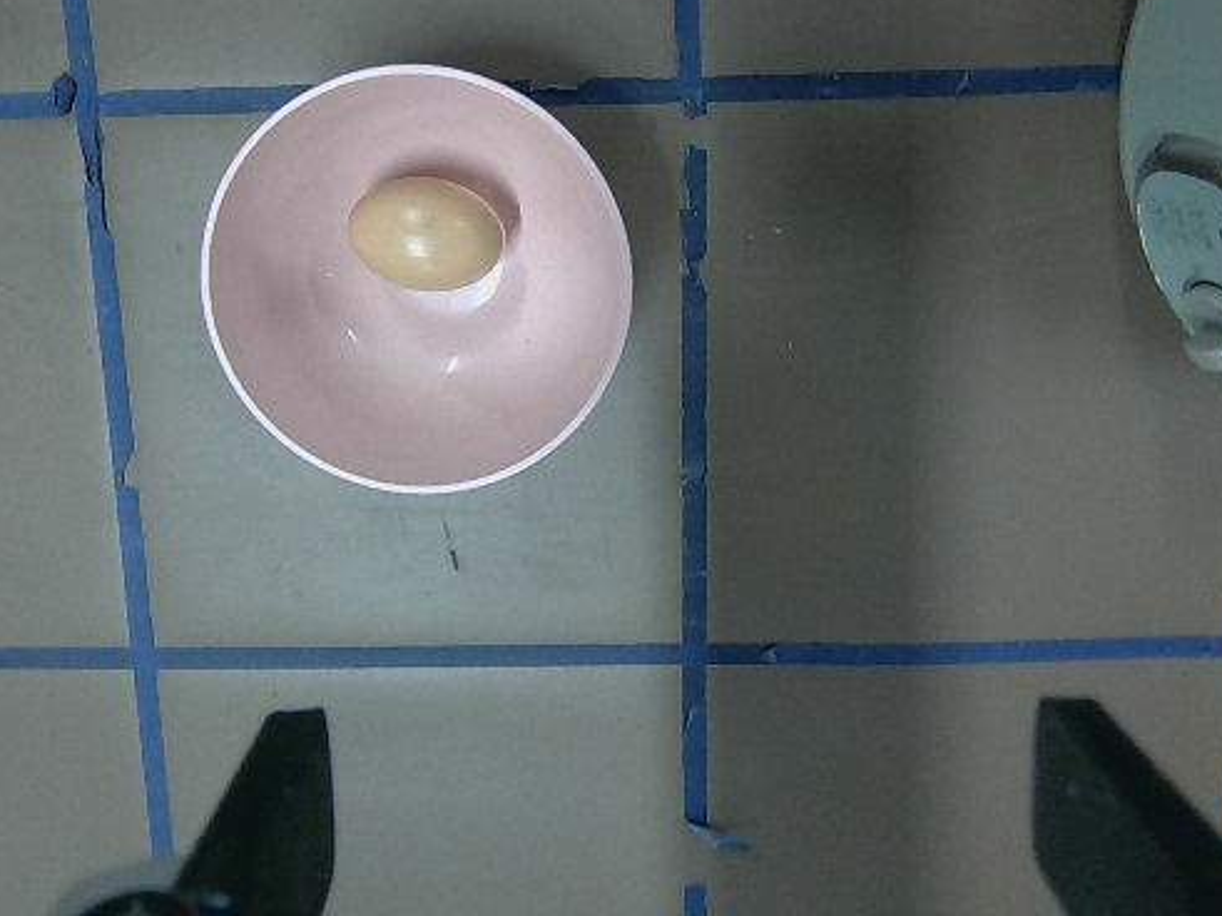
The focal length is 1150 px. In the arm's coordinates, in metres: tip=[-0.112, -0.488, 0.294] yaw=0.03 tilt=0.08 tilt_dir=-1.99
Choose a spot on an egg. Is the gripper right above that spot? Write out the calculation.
Egg: at (424, 232)
Going straight down, the gripper lands at: (640, 340)
Gap right in the picture: about -0.079 m
Gap up in the picture: about 0.045 m
Picture right, in the arm's axes = (cos(yaw), sin(yaw)) = (cos(0.03), sin(0.03)) = (1.000, 0.030)
Picture up, in the arm's axes = (-sin(yaw), cos(yaw)) = (-0.030, 1.000)
Move = gap right * picture right + gap up * picture up = -0.079 * (1.000, 0.030) + 0.045 * (-0.030, 1.000) = (-0.080, 0.043) m
Target = tip + move = (-0.112, -0.488) + (-0.080, 0.043) = (-0.192, -0.445) m
Length of the move = sqrt((-0.080)^2 + 0.043^2) = 0.091 m
Lined up (within 0.02 m)? 0.091 >= 0.02, so no
